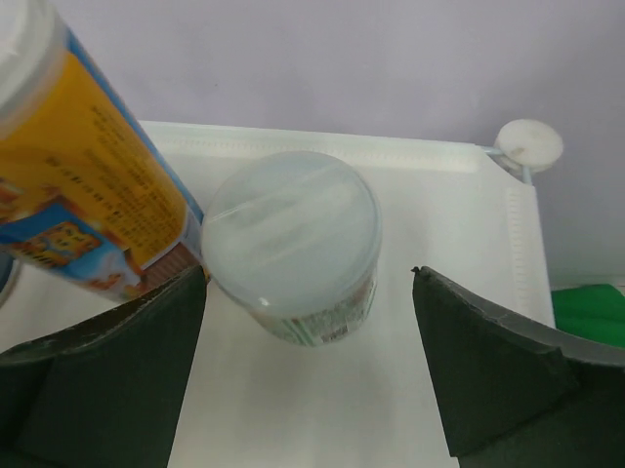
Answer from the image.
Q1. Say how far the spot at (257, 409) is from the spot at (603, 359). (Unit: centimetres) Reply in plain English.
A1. Taking depth into account, the spot at (257, 409) and the spot at (603, 359) are 14.3 centimeters apart.

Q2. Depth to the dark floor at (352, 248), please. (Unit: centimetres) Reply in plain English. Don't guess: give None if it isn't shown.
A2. None

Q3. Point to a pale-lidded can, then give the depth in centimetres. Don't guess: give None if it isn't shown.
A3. (293, 244), 13.6 centimeters

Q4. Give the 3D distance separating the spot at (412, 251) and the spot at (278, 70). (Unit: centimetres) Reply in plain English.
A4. The 3D distance between the spot at (412, 251) and the spot at (278, 70) comes to 14.5 centimeters.

